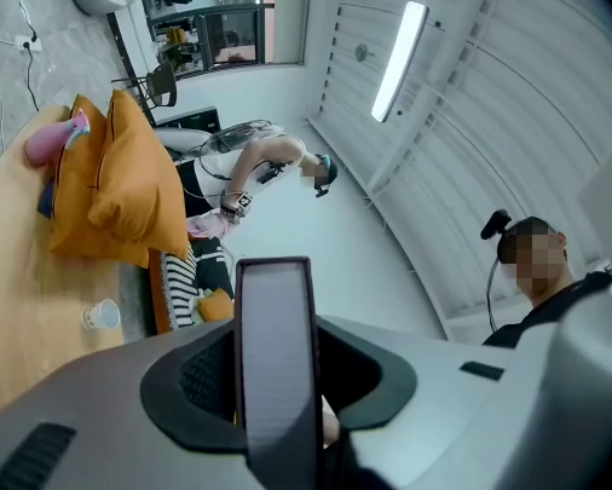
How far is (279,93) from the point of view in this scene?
7.746ft

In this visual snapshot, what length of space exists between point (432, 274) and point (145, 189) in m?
2.614

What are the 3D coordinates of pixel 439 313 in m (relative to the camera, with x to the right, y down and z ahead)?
(1.569, 0.812, 1.893)

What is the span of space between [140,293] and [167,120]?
88.99 inches

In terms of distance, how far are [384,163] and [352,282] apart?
4.674ft

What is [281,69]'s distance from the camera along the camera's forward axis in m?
2.008

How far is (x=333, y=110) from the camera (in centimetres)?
264.6

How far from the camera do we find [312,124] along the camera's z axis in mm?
2970

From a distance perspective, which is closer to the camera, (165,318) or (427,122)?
(165,318)

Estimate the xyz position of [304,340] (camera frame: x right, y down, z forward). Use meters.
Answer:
(0.000, 0.045, 0.082)

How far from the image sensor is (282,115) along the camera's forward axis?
274.3cm

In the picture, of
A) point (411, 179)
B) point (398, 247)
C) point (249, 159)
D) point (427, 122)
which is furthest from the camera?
point (398, 247)

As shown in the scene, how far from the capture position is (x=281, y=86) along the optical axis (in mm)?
2256

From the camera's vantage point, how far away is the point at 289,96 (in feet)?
8.116

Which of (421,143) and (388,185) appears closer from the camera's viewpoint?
(421,143)

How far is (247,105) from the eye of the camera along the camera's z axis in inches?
90.29

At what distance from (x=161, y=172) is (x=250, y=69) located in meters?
2.731

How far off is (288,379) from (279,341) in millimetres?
18

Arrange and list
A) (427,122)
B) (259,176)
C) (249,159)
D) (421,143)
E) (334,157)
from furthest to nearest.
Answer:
(334,157)
(421,143)
(427,122)
(259,176)
(249,159)

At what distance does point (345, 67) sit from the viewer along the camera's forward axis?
1965 mm

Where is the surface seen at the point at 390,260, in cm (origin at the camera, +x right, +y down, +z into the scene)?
(104.5, 20.2, 221.9)

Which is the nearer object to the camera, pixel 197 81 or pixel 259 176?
pixel 259 176

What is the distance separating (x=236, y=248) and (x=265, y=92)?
2.443 meters
